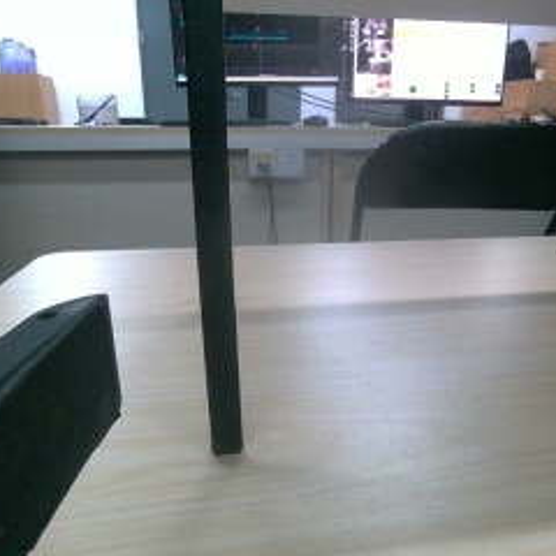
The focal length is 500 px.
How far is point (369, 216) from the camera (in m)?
1.576
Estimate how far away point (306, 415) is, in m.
0.239
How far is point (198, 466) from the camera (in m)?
0.204
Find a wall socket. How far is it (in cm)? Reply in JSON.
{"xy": [283, 161], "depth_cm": 151.6}
